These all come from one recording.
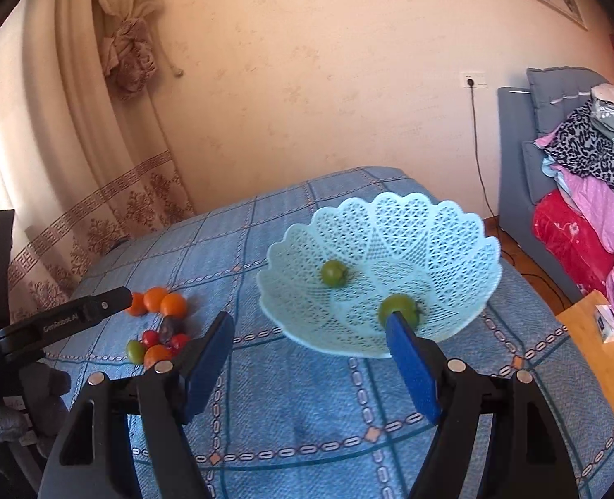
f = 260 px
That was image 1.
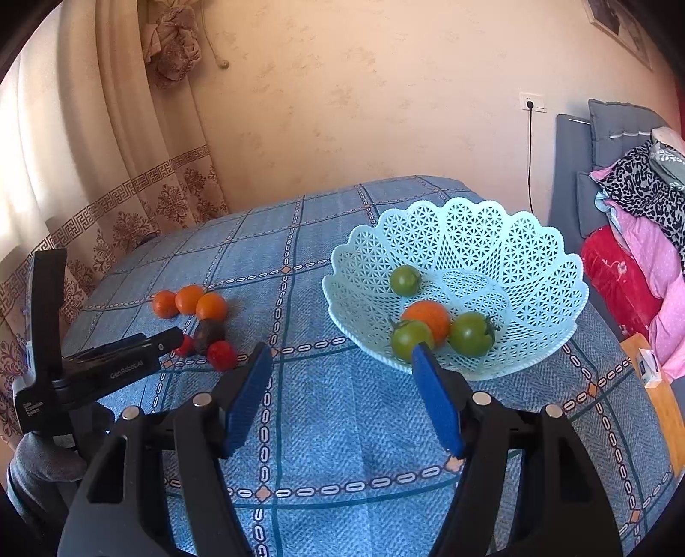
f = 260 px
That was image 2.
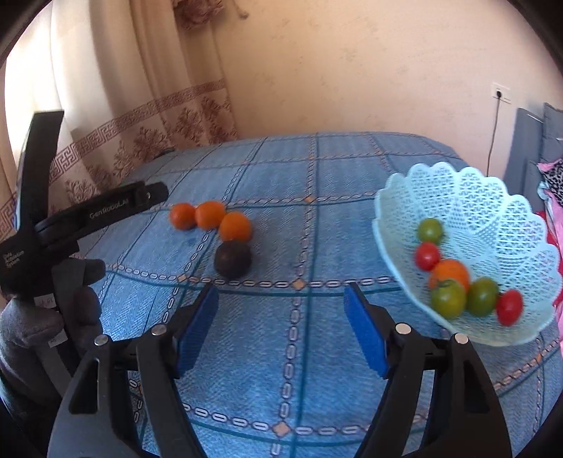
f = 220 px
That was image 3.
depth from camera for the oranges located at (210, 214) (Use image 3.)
~258 mm
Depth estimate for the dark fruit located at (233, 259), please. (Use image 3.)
~199 mm
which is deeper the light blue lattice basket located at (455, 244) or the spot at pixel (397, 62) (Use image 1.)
the spot at pixel (397, 62)
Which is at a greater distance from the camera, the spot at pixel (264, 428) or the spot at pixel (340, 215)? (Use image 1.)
the spot at pixel (340, 215)
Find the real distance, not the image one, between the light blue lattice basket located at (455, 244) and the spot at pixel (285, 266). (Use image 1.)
~176 mm
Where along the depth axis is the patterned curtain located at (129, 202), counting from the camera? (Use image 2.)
~534 mm
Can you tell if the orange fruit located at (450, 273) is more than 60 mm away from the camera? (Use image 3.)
yes
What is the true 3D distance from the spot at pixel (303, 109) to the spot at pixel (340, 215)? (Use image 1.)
~882 mm
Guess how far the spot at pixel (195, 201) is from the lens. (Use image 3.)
~321 mm
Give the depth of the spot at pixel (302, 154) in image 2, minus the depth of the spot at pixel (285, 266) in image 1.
751 mm
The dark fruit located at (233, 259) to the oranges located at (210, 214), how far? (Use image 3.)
~86 mm
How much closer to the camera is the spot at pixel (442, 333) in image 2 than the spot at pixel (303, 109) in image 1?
805 mm
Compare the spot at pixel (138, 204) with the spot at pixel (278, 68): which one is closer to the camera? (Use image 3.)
the spot at pixel (138, 204)
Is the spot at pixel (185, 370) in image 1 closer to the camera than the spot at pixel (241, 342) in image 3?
yes
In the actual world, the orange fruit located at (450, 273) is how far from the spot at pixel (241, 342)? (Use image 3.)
~176 mm
